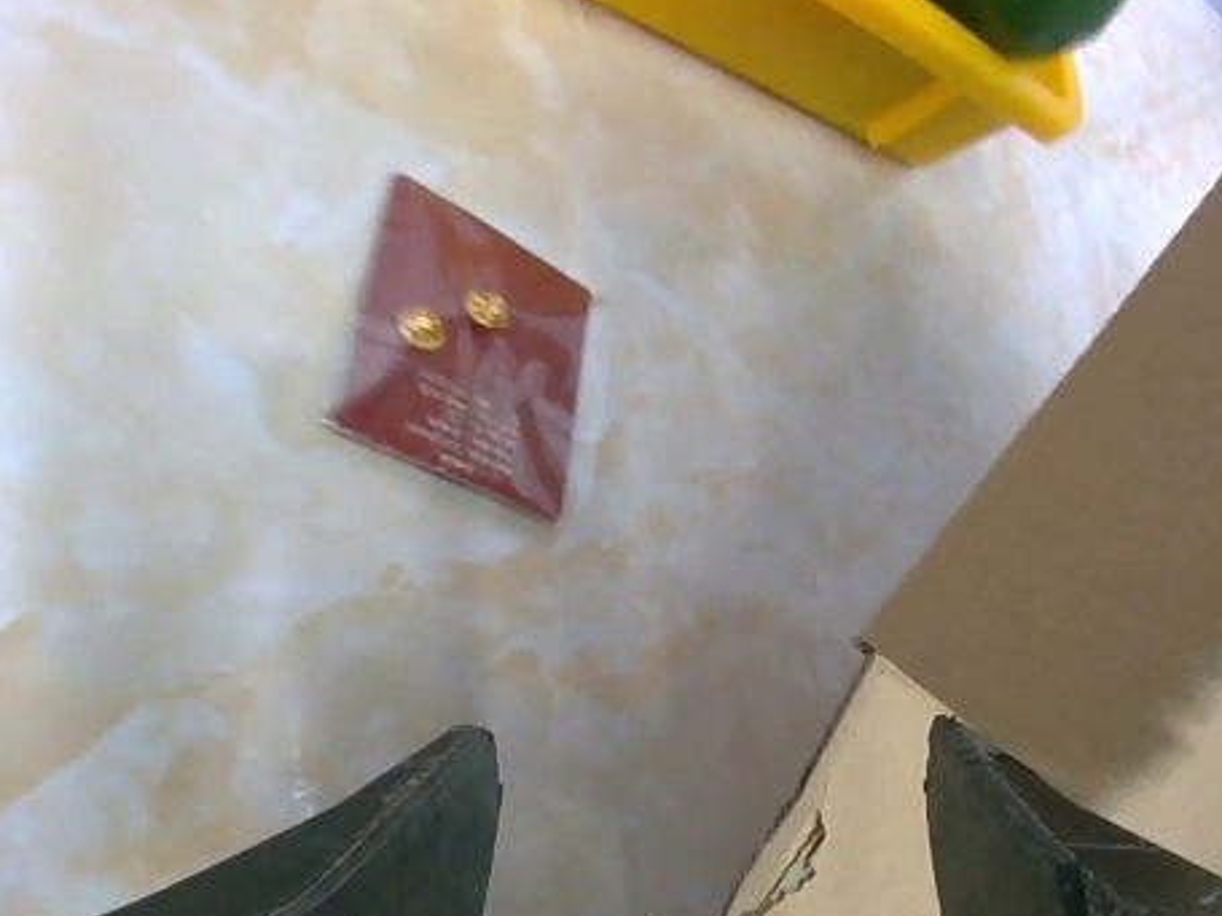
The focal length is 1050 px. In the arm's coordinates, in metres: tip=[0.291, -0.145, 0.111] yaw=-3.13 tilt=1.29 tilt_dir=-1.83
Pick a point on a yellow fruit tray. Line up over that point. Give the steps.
Yellow fruit tray: at (852, 47)
Where the gripper would land: (392, 812)
Gap right in the image ≈ 0.104 m
Gap up in the image ≈ 0.240 m
Image right, in the arm's axes = (cos(yaw), sin(yaw)) = (cos(-3.13), sin(-3.13)) = (-1.000, -0.012)
Image up, in the arm's axes = (-sin(yaw), cos(yaw)) = (0.012, -1.000)
Move = gap right · image right + gap up · image up = 0.104 · (-1.000, -0.012) + 0.240 · (0.012, -1.000) = (-0.101, -0.241) m
Target = tip + move = (0.291, -0.145) + (-0.101, -0.241) = (0.190, -0.386) m
Length of the move = √((-0.101)² + (-0.241)²) = 0.261 m
Lined up already (within 0.02 m)? 0.261 ≥ 0.02, so no
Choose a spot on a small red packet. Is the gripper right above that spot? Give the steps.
Small red packet: at (476, 409)
Where the gripper would land: (392, 812)
Gap right in the image ≈ 0.008 m
Gap up in the image ≈ 0.094 m
Image right, in the arm's axes = (cos(yaw), sin(yaw)) = (cos(-3.13), sin(-3.13)) = (-1.000, -0.012)
Image up, in the arm's axes = (-sin(yaw), cos(yaw)) = (0.012, -1.000)
Move = gap right · image right + gap up · image up = 0.008 · (-1.000, -0.012) + 0.094 · (0.012, -1.000) = (-0.007, -0.094) m
Target = tip + move = (0.291, -0.145) + (-0.007, -0.094) = (0.284, -0.239) m
Length of the move = √((-0.007)² + (-0.094)²) = 0.094 m
Lined up (within 0.02 m)? 0.094 ≥ 0.02, so no
